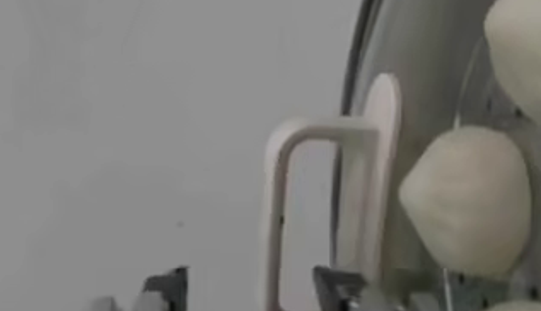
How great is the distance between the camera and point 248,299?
55.1 centimetres

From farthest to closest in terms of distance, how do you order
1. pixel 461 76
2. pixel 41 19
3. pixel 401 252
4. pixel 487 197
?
pixel 41 19, pixel 401 252, pixel 461 76, pixel 487 197

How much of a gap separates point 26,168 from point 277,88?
0.249 m

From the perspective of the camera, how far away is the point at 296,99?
21.04 inches

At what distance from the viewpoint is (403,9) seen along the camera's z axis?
29.0cm

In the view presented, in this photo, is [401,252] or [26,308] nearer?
[401,252]

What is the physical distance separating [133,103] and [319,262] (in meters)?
0.235

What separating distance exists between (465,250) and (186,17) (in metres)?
0.339

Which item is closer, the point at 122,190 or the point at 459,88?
the point at 459,88

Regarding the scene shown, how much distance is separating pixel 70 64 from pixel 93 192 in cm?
12.2

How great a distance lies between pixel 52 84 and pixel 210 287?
0.246 m

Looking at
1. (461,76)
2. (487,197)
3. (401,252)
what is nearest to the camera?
(487,197)

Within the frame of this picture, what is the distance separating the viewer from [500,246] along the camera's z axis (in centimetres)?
27.5

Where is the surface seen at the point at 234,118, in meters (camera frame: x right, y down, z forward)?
(-0.035, -0.035, 0.530)

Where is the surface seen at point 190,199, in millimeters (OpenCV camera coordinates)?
(-78, 42, 534)

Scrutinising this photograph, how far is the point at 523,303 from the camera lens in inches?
9.97

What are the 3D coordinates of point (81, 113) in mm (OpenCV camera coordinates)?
(-178, -39, 514)

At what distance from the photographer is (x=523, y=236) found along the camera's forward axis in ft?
0.905

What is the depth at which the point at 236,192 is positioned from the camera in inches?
21.17

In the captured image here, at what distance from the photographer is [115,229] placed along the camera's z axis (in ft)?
1.737

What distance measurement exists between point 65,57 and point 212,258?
0.236m

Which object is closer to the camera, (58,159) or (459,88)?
(459,88)

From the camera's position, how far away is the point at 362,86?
0.320 meters
